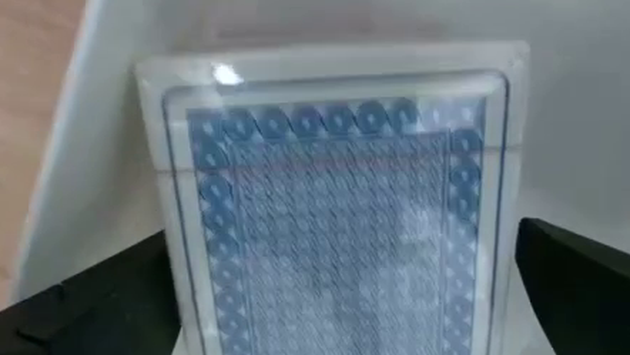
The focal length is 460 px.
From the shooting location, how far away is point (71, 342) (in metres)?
0.063

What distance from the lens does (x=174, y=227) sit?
83mm

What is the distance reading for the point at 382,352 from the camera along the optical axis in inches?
3.76

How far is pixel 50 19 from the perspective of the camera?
0.111 metres

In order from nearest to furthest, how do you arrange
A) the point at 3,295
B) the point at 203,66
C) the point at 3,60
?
the point at 203,66
the point at 3,60
the point at 3,295

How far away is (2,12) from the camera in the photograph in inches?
4.34

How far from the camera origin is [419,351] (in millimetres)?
96

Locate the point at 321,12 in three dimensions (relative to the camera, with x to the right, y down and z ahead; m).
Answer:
(0.002, -0.040, 0.111)

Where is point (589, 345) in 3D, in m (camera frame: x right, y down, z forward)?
(0.050, 0.030, 0.083)

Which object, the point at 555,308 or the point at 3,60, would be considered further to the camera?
the point at 3,60

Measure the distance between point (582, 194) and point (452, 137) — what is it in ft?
0.224

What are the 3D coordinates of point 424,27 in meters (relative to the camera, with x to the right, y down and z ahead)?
(0.027, -0.037, 0.113)

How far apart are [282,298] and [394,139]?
0.037 metres

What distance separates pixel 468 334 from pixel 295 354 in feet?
0.116

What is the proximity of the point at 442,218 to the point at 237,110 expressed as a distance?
1.64 inches

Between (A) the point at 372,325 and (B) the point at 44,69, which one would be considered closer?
(A) the point at 372,325

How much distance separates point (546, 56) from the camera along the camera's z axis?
11.5 centimetres

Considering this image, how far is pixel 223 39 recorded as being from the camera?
0.113 m

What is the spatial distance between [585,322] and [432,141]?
4.4cm

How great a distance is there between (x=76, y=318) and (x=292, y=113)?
0.044 metres

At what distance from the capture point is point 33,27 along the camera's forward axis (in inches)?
4.39

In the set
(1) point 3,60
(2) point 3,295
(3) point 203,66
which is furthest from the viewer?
(2) point 3,295

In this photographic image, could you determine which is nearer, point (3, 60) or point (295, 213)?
point (295, 213)
